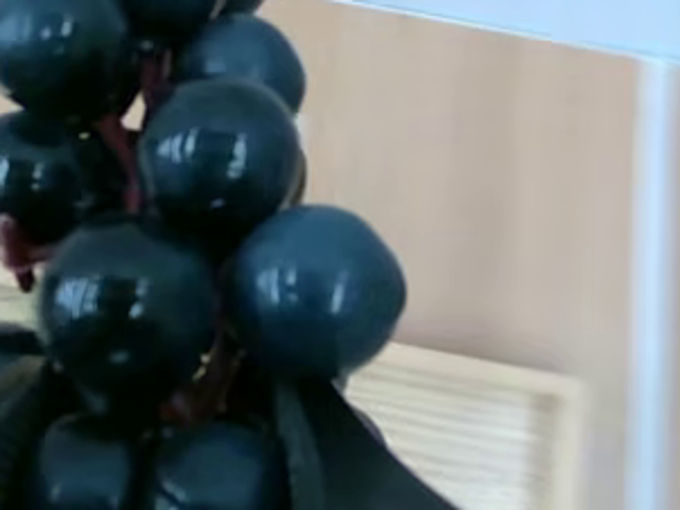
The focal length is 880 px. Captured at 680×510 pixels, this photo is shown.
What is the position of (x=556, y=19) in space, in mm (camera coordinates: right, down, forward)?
(94, -103, 380)

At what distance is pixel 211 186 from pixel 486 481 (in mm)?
267

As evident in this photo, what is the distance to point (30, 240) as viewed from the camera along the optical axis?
0.122 m

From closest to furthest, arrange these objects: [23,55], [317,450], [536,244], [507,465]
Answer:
[317,450] → [23,55] → [507,465] → [536,244]

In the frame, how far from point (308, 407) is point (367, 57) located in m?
0.301

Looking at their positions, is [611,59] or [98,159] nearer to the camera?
[98,159]

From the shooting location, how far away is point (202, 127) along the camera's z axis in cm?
10.9

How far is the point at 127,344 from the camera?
102mm

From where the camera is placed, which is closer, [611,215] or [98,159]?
[98,159]

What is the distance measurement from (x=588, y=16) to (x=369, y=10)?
0.095m

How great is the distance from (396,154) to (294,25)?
0.074 meters

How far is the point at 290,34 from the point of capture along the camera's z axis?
0.384 metres

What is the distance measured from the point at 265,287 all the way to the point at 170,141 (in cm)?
2.2

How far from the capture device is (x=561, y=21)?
0.382 metres

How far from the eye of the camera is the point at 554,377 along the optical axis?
0.345 m

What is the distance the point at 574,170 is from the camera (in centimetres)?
38.7

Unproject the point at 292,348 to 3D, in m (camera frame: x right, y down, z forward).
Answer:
(-0.006, 0.011, 0.107)

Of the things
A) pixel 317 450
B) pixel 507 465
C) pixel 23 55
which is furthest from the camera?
pixel 507 465

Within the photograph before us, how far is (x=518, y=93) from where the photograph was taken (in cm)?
39.1

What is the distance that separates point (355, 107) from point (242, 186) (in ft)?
0.910

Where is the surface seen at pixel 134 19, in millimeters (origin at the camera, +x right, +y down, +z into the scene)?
(-30, -35, 124)

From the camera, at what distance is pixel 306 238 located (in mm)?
108

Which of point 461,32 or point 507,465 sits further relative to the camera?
point 461,32
